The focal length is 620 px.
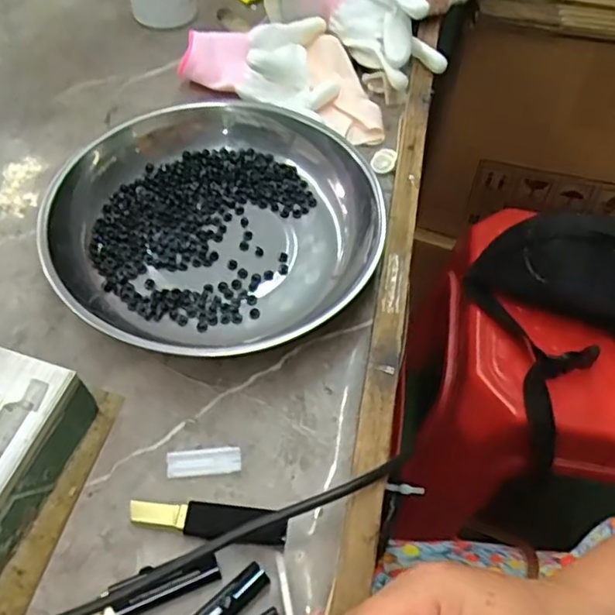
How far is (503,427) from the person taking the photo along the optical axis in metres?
0.590

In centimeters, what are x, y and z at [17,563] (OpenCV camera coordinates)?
(-15.1, 13.3, 32.1)

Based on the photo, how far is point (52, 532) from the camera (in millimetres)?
330

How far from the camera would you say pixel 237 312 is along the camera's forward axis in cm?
41.6

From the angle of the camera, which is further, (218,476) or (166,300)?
(166,300)

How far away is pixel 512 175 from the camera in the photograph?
2.503ft

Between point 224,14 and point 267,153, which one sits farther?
point 224,14

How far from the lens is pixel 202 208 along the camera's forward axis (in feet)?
1.520

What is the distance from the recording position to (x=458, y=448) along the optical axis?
25.39 inches

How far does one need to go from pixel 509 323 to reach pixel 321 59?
0.315 metres

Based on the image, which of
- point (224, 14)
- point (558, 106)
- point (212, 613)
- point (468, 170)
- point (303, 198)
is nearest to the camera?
point (212, 613)

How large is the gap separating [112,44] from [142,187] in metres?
0.214

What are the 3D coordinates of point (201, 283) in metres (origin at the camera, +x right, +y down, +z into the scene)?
(-0.073, -0.017, 0.424)

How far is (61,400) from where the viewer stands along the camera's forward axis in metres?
0.330

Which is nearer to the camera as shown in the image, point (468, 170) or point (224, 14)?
point (224, 14)

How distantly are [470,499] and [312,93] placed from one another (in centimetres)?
43.3

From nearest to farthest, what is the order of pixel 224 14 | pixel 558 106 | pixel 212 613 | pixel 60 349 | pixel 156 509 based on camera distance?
pixel 212 613
pixel 156 509
pixel 60 349
pixel 224 14
pixel 558 106

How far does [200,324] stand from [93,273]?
8.5 cm

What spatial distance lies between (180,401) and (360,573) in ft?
0.488

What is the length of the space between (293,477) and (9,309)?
0.221 m

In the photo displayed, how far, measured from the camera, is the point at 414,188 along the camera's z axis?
0.458 meters

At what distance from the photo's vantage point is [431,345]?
3.262 feet

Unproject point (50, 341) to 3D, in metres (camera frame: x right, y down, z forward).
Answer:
(-0.166, 0.022, 0.399)
